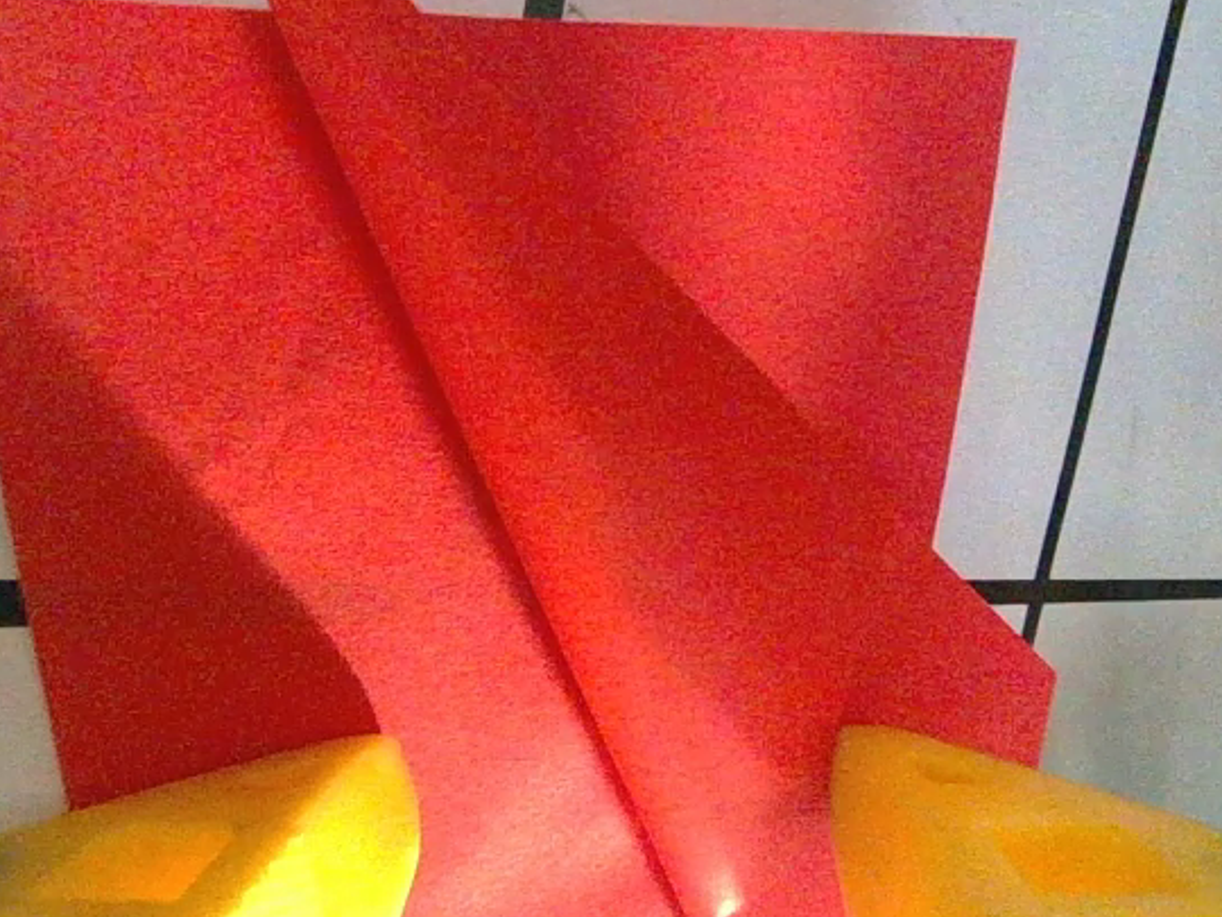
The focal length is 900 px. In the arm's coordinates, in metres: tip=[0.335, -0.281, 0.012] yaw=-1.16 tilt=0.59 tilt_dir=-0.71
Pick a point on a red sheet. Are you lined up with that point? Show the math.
Red sheet: pixel (682, 252)
Spot straight below the gripper: (584, 747)
Gap right in the picture: about 0.013 m
Gap up in the picture: about 0.053 m
Picture right, in the arm's axes = (cos(yaw), sin(yaw)) = (cos(-1.16), sin(-1.16)) = (0.399, -0.917)
Picture up, in the arm's axes = (-sin(yaw), cos(yaw)) = (0.917, 0.399)
Move = gap right * picture right + gap up * picture up = 0.013 * (0.399, -0.917) + 0.053 * (0.917, 0.399) = (0.054, 0.009) m
Target = tip + move = (0.335, -0.281) + (0.054, 0.009) = (0.389, -0.272) m
Length of the move = sqrt(0.054^2 + 0.009^2) = 0.055 m
Lined up (within 0.02 m)? 0.055 >= 0.02, so no
